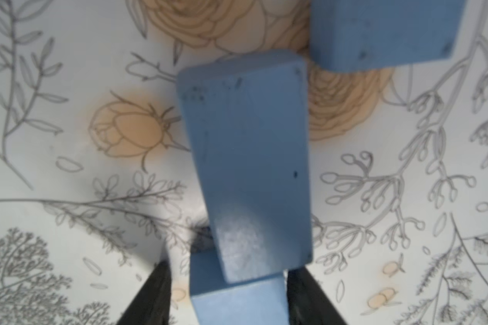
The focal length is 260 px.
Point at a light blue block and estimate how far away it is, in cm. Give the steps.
Location: (243, 310)
Edges: (192, 303), (284, 280)
Apparent size = √((284 − 192)² + (303 − 280)²) = 95 px
Physical size ≈ 3.0 cm
Depth = focal length × physical size ÷ apparent size = 260 × 3.0 ÷ 95 = 8.2 cm
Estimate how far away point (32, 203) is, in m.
0.078
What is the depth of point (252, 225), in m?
0.072
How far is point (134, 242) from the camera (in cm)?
8.9
